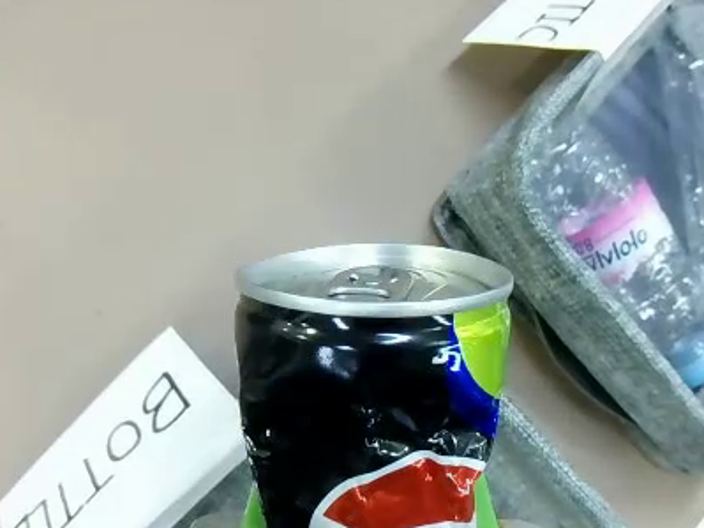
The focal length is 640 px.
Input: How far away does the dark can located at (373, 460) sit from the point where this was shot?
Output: 3.8 inches
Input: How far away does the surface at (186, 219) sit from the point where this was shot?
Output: 13.9 inches
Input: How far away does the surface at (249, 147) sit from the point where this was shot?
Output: 14.8 inches
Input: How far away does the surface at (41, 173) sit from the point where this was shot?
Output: 13.4 inches
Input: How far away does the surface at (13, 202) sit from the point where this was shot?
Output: 13.0 inches
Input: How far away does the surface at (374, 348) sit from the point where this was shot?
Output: 3.8 inches
